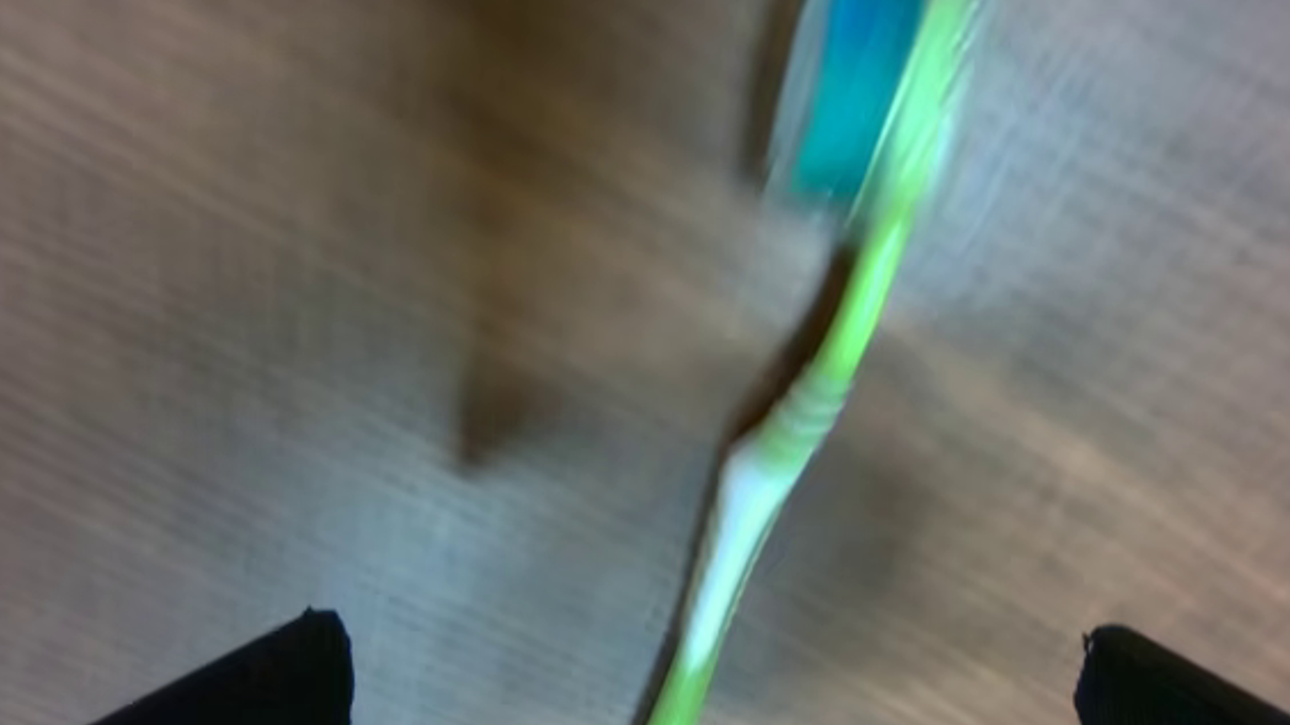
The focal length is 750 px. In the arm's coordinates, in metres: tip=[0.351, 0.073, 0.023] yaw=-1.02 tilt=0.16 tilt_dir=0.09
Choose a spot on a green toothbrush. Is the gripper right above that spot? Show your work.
Green toothbrush: at (771, 453)
Spot straight below the gripper: (702, 528)
Offset right in the picture ~ 0.012 m
Offset up in the picture ~ 0.014 m
Picture right, in the arm's axes = (cos(yaw), sin(yaw)) = (cos(-1.02), sin(-1.02)) = (0.523, -0.852)
Picture up, in the arm's axes = (-sin(yaw), cos(yaw)) = (0.852, 0.523)
Move = offset right * picture right + offset up * picture up = 0.012 * (0.523, -0.852) + 0.014 * (0.852, 0.523) = (0.018, -0.003) m
Target = tip + move = (0.351, 0.073) + (0.018, -0.003) = (0.369, 0.070) m
Length of the move = sqrt(0.018**2 + (-0.003)**2) = 0.018 m
Lined up (within 0.02 m)? 0.018 < 0.02, so yes
